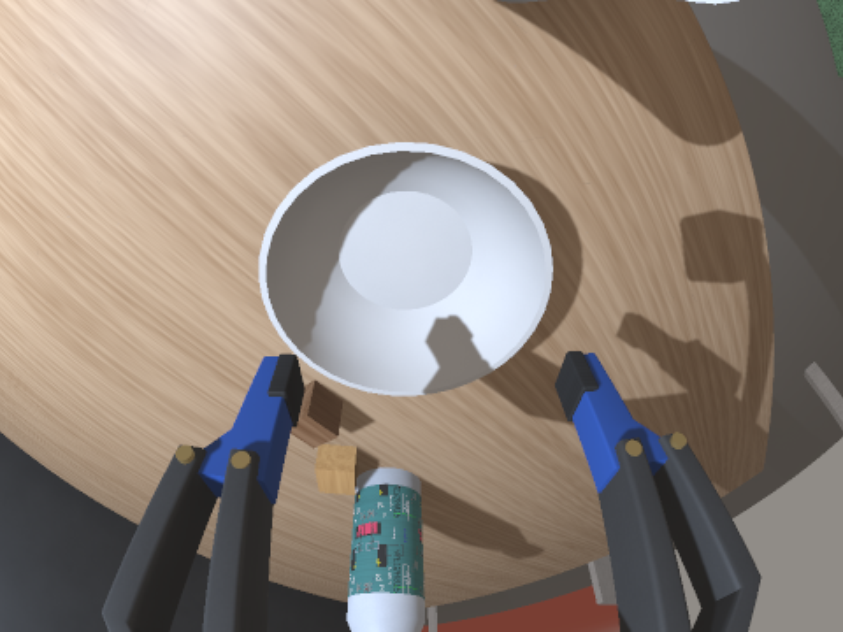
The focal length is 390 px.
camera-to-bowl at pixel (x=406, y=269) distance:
0.179 meters.
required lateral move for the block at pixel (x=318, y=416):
Left.
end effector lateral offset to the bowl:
0.007 meters to the left.
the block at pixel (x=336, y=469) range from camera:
0.252 meters.
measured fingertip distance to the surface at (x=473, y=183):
0.075 meters.
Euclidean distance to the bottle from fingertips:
0.188 meters.
